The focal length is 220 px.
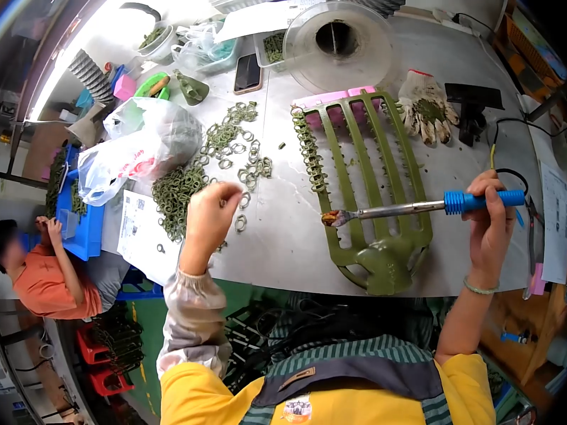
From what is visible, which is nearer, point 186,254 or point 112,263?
point 186,254

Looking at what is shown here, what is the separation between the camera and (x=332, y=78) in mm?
426

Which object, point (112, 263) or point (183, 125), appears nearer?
point (183, 125)

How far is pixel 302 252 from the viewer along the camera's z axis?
40.6 cm

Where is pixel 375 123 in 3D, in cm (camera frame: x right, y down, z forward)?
(15.8, -15.2, 32.7)

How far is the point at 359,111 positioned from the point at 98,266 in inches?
49.44

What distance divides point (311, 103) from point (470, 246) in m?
0.353

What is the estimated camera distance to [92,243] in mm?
567

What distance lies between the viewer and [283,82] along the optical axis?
0.470 metres

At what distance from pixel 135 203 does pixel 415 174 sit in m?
0.717

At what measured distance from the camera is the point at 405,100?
374 millimetres

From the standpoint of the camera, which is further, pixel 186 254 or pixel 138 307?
pixel 138 307

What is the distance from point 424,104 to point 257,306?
3.729 feet

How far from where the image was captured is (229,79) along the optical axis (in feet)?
1.712

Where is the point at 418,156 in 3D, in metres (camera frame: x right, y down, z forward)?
(0.273, -0.114, 0.368)

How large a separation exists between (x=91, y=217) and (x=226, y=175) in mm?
572

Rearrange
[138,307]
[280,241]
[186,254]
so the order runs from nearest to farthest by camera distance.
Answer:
[186,254] → [280,241] → [138,307]

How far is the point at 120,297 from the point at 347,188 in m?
1.368

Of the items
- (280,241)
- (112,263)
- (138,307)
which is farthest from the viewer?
(138,307)

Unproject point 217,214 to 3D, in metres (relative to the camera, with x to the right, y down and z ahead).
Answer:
(-0.096, 0.002, 0.308)

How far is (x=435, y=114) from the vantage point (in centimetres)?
35.3

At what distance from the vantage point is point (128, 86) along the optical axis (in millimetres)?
651

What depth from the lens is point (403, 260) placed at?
0.973 feet
